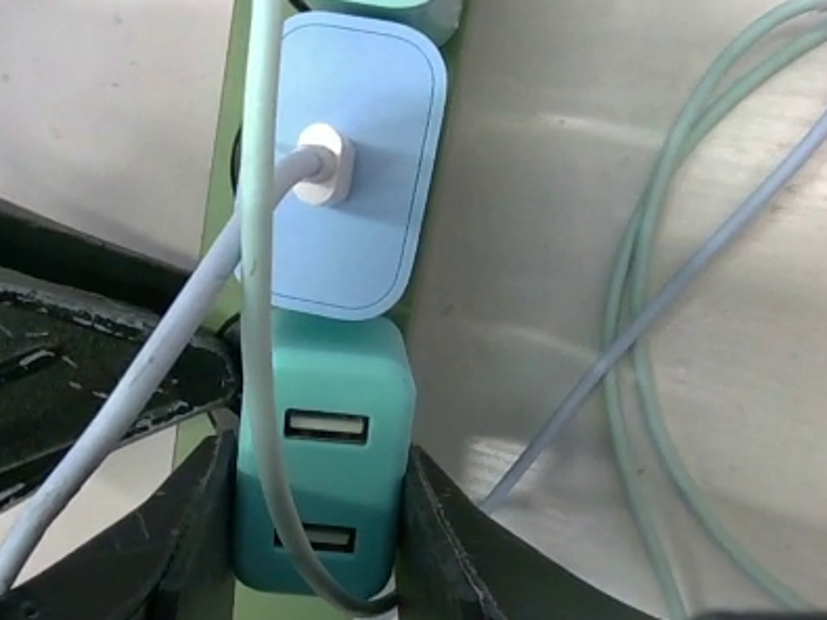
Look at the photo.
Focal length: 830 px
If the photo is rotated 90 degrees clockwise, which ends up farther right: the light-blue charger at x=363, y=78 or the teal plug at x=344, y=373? the light-blue charger
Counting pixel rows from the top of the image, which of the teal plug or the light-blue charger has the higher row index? the teal plug
